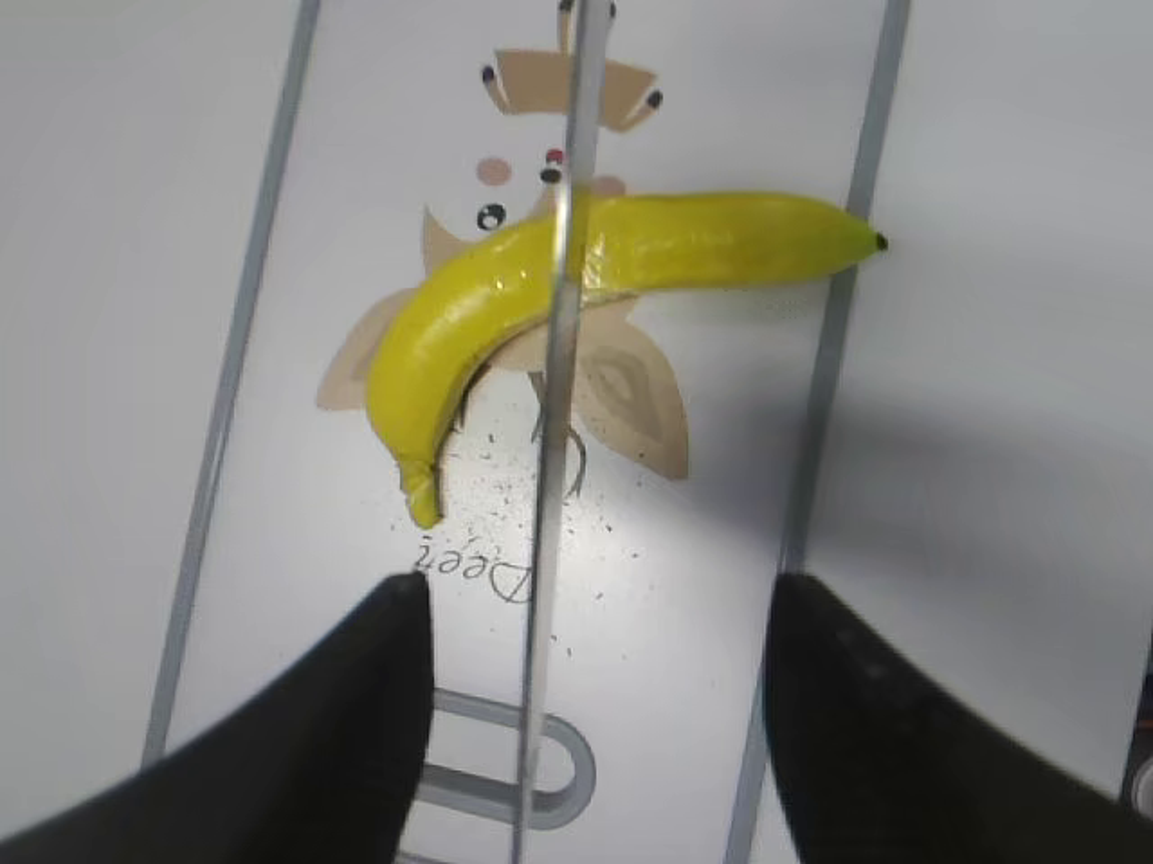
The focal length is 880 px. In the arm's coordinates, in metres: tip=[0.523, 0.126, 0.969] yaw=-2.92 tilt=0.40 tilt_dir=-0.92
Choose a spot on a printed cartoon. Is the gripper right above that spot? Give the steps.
Printed cartoon: pixel (626, 395)
Where the gripper would land: (685, 501)
Error right in the picture ~ -0.022 m
Error up in the picture ~ 0.038 m
Picture right, in the arm's axes = (cos(yaw), sin(yaw)) = (cos(-2.92), sin(-2.92)) = (-0.976, -0.220)
Picture up, in the arm's axes = (-sin(yaw), cos(yaw)) = (0.220, -0.976)
Move = error right * picture right + error up * picture up = -0.022 * (-0.976, -0.220) + 0.038 * (0.220, -0.976) = (0.030, -0.032) m
New position = tip + move = (0.523, 0.126) + (0.030, -0.032) = (0.553, 0.094) m
Distance to move = sqrt(0.030**2 + (-0.032)**2) = 0.044 m
Lined up (within 0.02 m)? 0.044 >= 0.02, so no
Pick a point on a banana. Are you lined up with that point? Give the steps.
Banana: pixel (710, 238)
Where the gripper would land: (685, 501)
Error right in the picture ~ 0.008 m
Error up in the picture ~ 0.087 m
Picture right, in the arm's axes = (cos(yaw), sin(yaw)) = (cos(-2.92), sin(-2.92)) = (-0.976, -0.220)
Picture up, in the arm's axes = (-sin(yaw), cos(yaw)) = (0.220, -0.976)
Move = error right * picture right + error up * picture up = 0.008 * (-0.976, -0.220) + 0.087 * (0.220, -0.976) = (0.011, -0.087) m
New position = tip + move = (0.523, 0.126) + (0.011, -0.087) = (0.534, 0.039) m
Distance to move = sqrt(0.011**2 + (-0.087)**2) = 0.088 m
Lined up (within 0.02 m)? 0.088 >= 0.02, so no
